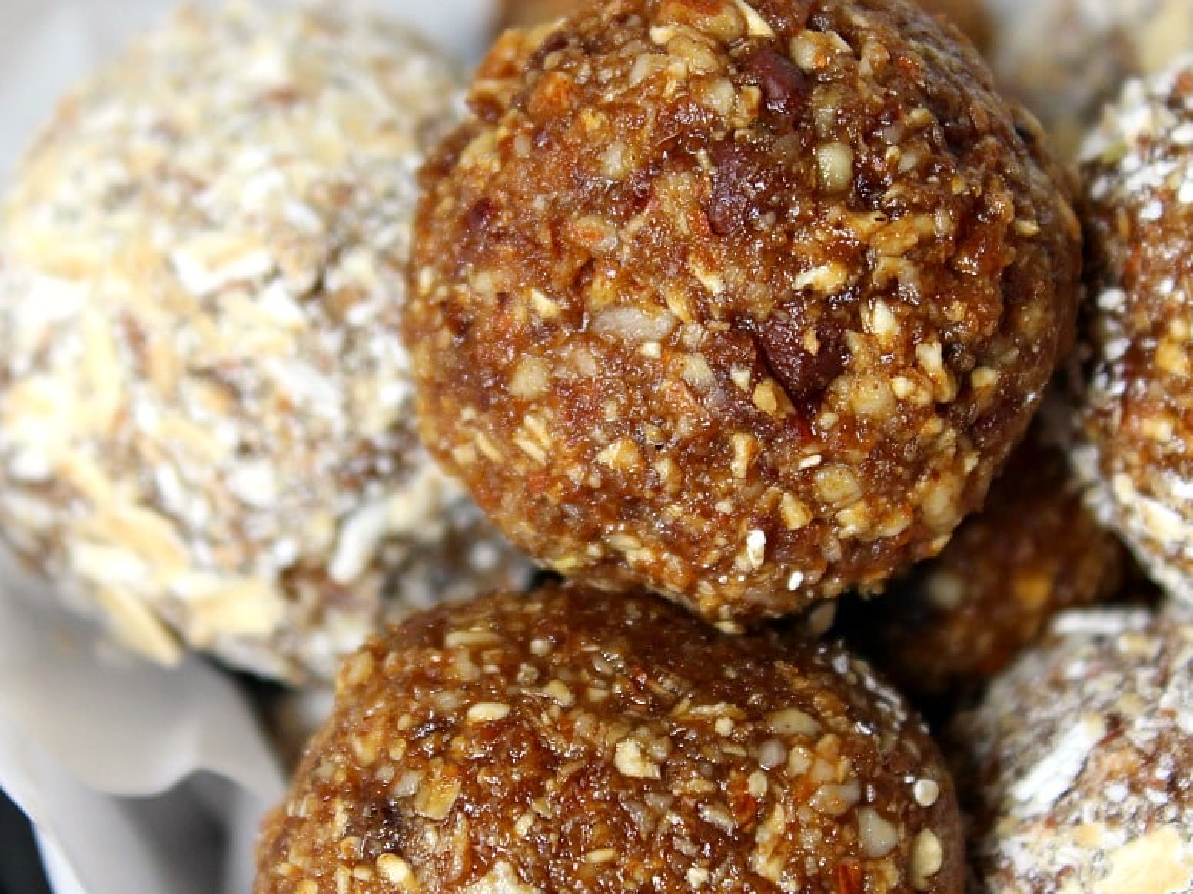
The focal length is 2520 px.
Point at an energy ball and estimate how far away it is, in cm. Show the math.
Pixel: (737, 289)
Edges: (422, 421), (1047, 155)
Apparent size = sqrt((1047 - 422)^2 + (421 - 155)^2) = 679 px
True size: about 3.1 cm
Distance = focal length * true size / apparent size = 2520 * 3.1 / 679 = 11.5 cm
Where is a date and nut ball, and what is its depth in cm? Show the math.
Pixel: (219, 344)
Edges: (212, 653), (219, 6)
Apparent size = sqrt((219 - 212)^2 + (653 - 6)^2) = 647 px
True size: about 3.4 cm
Distance = focal length * true size / apparent size = 2520 * 3.4 / 647 = 13.2 cm
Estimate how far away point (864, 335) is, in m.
0.113
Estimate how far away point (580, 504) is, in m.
0.116
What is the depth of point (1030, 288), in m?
0.116
